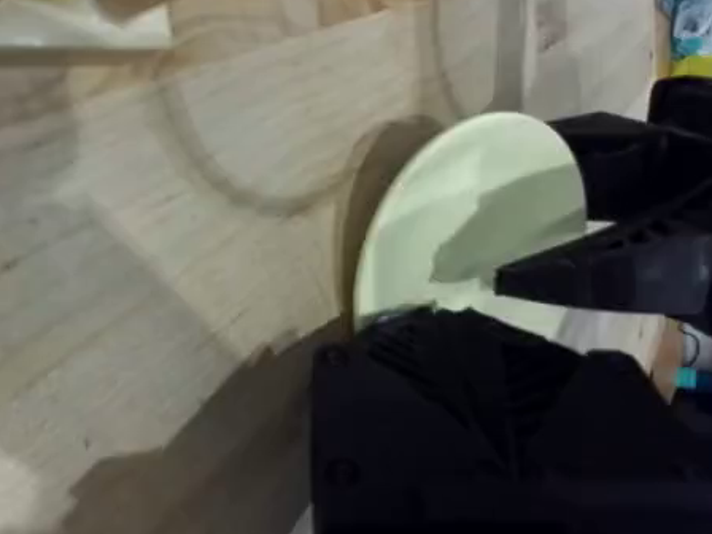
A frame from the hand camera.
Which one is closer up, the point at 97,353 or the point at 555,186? the point at 97,353
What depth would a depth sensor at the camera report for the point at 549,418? ~14.7 cm
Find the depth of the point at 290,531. ~16.9 cm
